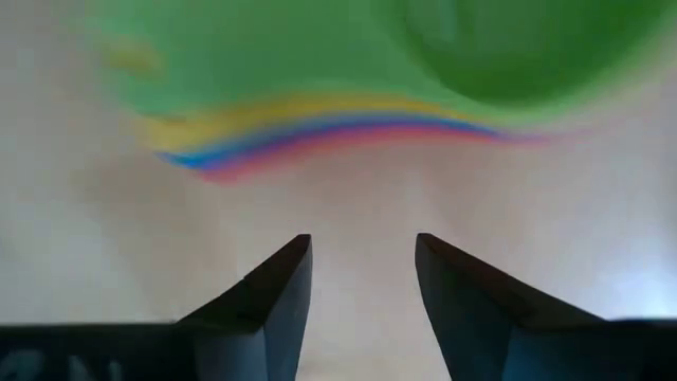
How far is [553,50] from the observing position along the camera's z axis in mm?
120

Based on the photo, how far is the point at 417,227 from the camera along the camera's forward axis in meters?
0.14

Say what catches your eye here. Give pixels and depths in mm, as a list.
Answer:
- handles [318,131]: 128 mm

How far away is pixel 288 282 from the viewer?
7.1 centimetres

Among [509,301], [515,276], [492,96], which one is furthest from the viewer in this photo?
[515,276]

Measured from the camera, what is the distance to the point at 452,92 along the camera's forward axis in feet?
0.41

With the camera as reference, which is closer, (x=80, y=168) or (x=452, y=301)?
(x=452, y=301)

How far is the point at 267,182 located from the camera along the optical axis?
0.437ft

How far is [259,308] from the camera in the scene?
0.199 ft

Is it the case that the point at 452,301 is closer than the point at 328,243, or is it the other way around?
the point at 452,301

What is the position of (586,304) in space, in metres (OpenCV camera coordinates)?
(0.109, 0.050, 0.149)

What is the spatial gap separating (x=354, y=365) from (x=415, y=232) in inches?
2.76

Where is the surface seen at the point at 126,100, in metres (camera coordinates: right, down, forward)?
(-0.078, -0.033, 0.124)

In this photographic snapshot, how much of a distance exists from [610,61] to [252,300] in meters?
0.14

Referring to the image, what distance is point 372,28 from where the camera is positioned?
11.8 centimetres

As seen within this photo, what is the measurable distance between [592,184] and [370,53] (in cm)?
10.1

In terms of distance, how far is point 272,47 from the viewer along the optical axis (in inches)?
4.74

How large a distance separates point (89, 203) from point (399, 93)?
0.13 metres
